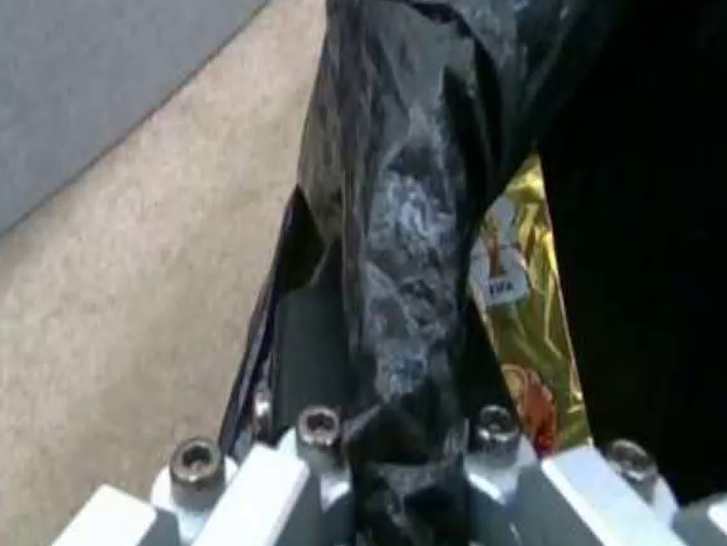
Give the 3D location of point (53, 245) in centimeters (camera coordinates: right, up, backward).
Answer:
(-25.7, 1.7, -49.4)

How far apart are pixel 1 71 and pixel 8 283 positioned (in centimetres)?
12.5

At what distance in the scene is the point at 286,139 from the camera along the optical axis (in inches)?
22.84

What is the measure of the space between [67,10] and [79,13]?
1.1cm

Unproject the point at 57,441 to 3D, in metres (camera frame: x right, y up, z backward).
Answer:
(-0.214, -0.088, -0.416)

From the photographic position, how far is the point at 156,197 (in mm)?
531

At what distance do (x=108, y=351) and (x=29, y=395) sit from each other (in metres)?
0.06

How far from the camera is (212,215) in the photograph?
52.8 cm

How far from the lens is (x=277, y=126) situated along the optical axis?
589 millimetres

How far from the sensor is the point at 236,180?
1.805 ft

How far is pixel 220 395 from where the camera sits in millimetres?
448

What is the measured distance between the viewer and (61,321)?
0.46 metres

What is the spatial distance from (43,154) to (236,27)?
229 mm

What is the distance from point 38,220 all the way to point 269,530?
505 millimetres

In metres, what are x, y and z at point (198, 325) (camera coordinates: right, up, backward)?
(-0.129, -0.031, -0.475)

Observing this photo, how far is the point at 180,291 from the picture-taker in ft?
1.60

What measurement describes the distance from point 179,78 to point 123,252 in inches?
6.19

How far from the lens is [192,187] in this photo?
54.2 centimetres
